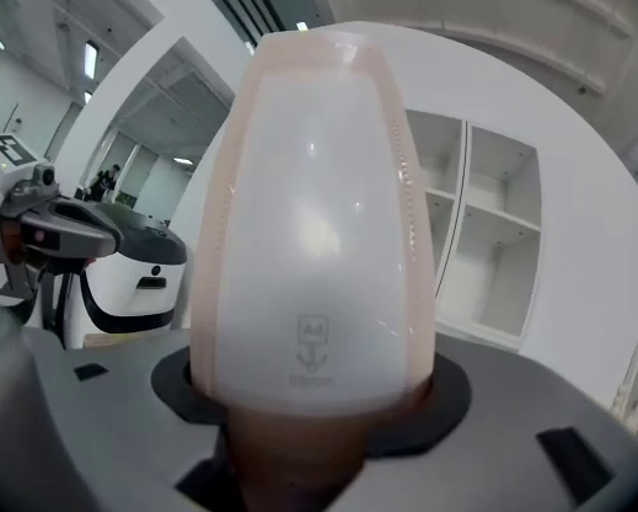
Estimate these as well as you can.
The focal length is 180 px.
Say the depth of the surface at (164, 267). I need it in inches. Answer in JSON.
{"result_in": 30.7}
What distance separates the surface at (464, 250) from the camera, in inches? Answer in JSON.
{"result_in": 22.7}
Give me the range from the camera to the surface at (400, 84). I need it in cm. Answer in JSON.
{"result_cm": 76.1}
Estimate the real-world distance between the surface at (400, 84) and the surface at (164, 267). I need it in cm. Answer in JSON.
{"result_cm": 164.3}
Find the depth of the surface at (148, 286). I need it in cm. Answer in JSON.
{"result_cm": 71.8}
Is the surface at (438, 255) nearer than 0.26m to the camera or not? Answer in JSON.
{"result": false}
